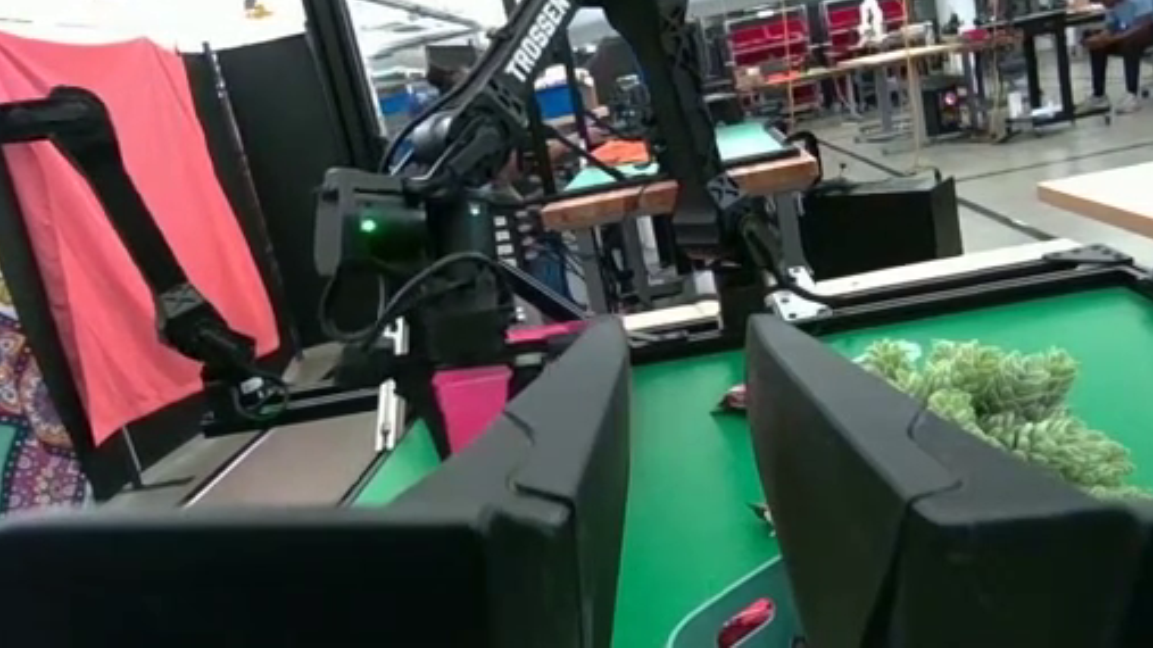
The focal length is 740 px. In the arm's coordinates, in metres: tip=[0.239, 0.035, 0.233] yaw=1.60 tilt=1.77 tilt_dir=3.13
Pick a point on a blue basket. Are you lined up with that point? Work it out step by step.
Blue basket: pixel (762, 583)
Where the gripper would land if lowered straight down: below the image
Error right in the image ≈ 0.023 m
Error up in the image ≈ 0.204 m
Image right, in the arm's axes = (cos(yaw), sin(yaw)) = (cos(1.60), sin(1.60)) = (-0.029, 1.000)
Image up, in the arm's axes = (-sin(yaw), cos(yaw)) = (-1.000, -0.029)
Move = error right × image right + error up × image up = 0.023 × (-0.029, 1.000) + 0.204 × (-1.000, -0.029) = (-0.205, 0.017) m
Target = tip + move = (0.239, 0.035) + (-0.205, 0.017) = (0.034, 0.052) m
Distance to move = √((-0.205)² + 0.017²) = 0.206 m
Lined up (within 0.02 m)? 0.206 ≥ 0.02, so no
